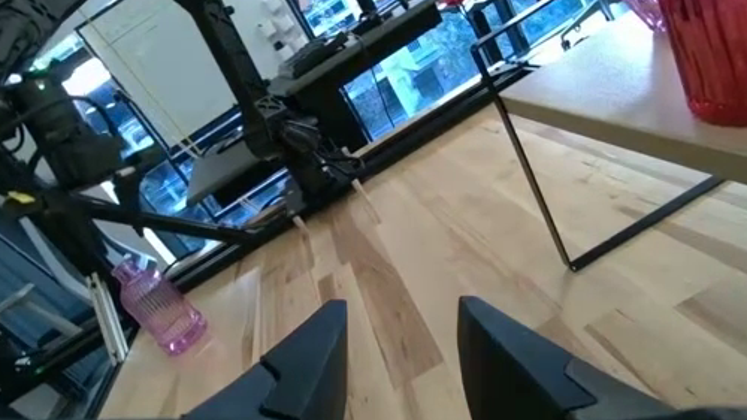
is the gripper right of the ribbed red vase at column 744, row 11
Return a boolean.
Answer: false
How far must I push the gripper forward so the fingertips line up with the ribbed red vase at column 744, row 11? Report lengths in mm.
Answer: 54 millimetres
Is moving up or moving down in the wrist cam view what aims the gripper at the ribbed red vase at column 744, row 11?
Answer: up
